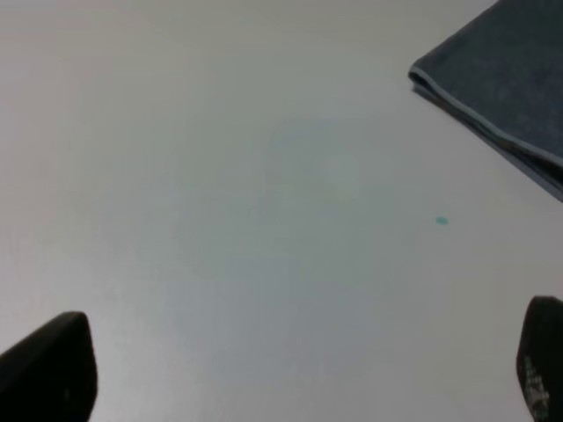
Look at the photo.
the point at column 410, row 258 z distance from camera:
395mm
camera-to-point at column 249, row 313 distance:
369mm
spatial distance the point at column 456, row 195 to the point at column 481, row 233:
36mm
the point at column 262, row 59–the point at column 249, row 313 distance:
245mm
the point at column 69, row 178 distance from viewpoint:
420mm
the point at column 481, row 233 depth value:
408mm
est. distance the point at column 69, row 178 to the point at column 246, row 159:
139mm
